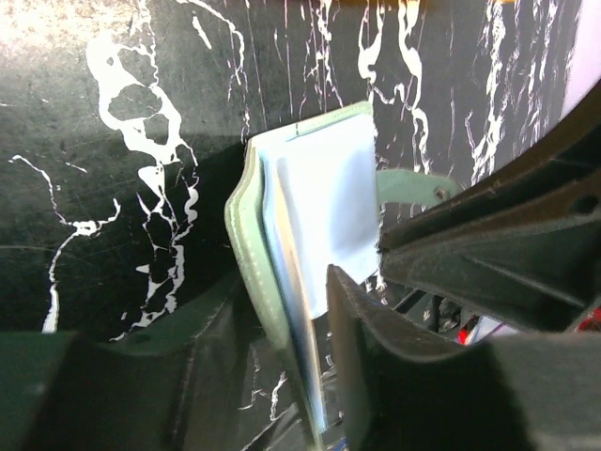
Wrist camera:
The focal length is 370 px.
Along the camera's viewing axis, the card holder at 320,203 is 17.7 centimetres out.
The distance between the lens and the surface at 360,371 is 7.9 centimetres.
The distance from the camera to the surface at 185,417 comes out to 6.2 centimetres.
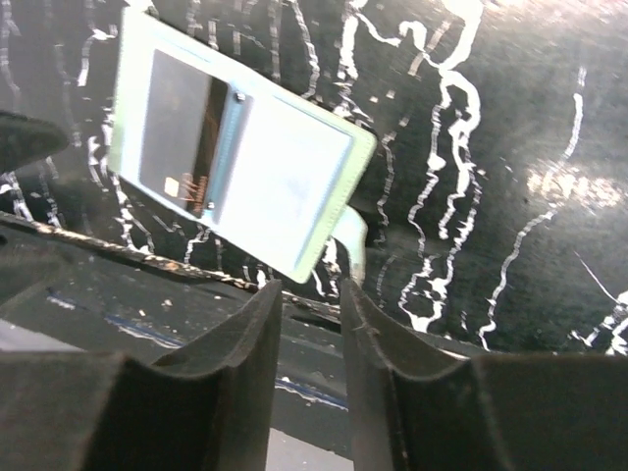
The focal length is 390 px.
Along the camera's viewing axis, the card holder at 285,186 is 21.3 centimetres out.
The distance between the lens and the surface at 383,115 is 18.9 centimetres.
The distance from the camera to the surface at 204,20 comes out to 20.3 centimetres.
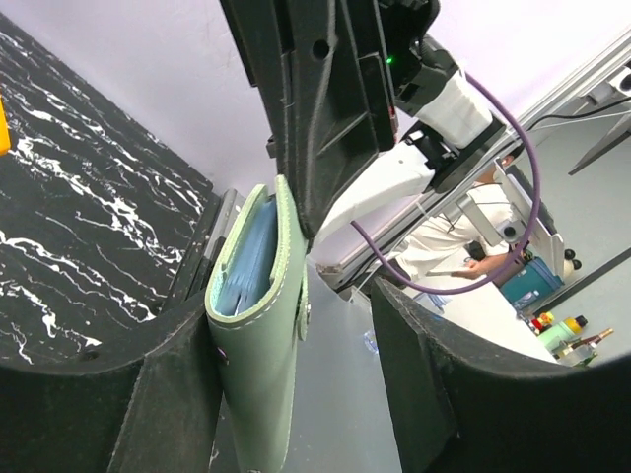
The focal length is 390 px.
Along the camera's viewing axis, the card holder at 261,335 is 11.1 centimetres out.
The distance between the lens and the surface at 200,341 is 9.9 centimetres.
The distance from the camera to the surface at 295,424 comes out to 43.2 centimetres.
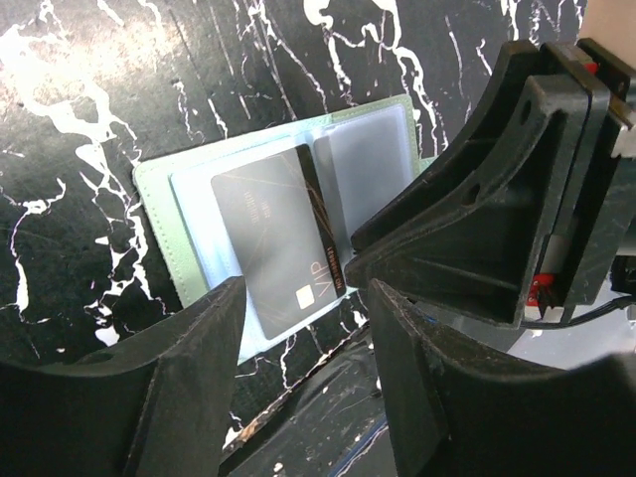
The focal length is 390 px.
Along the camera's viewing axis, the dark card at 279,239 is 18.9 centimetres out.
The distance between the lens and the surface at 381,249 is 17.9 centimetres.
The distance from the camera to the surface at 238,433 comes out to 20.8 centimetres.
